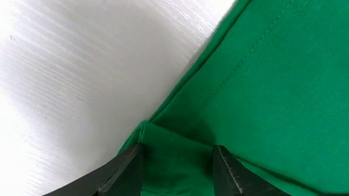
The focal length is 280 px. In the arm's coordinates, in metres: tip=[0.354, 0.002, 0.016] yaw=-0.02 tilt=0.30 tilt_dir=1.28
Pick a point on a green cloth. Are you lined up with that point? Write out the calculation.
Green cloth: at (307, 73)
Spot straight below the gripper: (177, 150)
Error right in the picture ≈ 0.063 m
Error up in the picture ≈ 0.040 m
Picture right, in the arm's axes = (cos(yaw), sin(yaw)) = (cos(-0.02), sin(-0.02)) = (1.000, -0.020)
Picture up, in the arm's axes = (-sin(yaw), cos(yaw)) = (0.020, 1.000)
Move = error right × picture right + error up × picture up = 0.063 × (1.000, -0.020) + 0.040 × (0.020, 1.000) = (0.064, 0.039) m
Goal = tip + move = (0.354, 0.002) + (0.064, 0.039) = (0.418, 0.041) m
Distance to move = √(0.064² + 0.039²) = 0.075 m
Lined up (within 0.02 m)? 0.075 ≥ 0.02, so no
